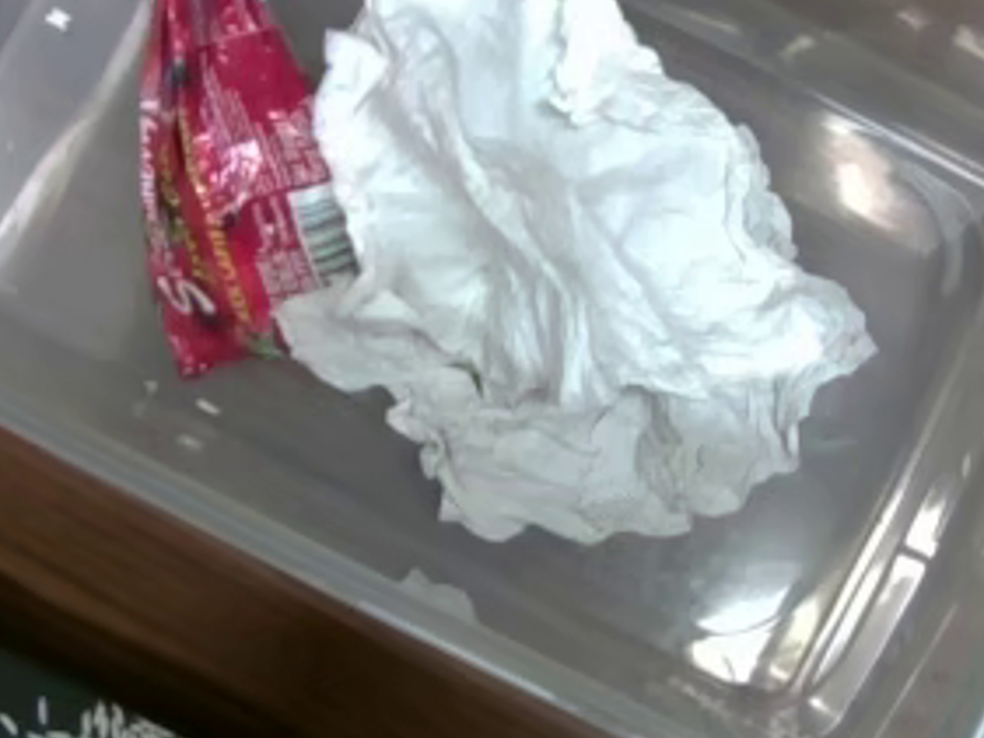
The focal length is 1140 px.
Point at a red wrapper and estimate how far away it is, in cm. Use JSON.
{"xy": [239, 204], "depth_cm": 29.7}
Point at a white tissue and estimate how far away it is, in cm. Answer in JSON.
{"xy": [583, 313], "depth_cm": 28.7}
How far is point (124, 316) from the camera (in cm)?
31.8
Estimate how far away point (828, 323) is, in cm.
30.1
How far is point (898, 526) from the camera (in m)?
0.318
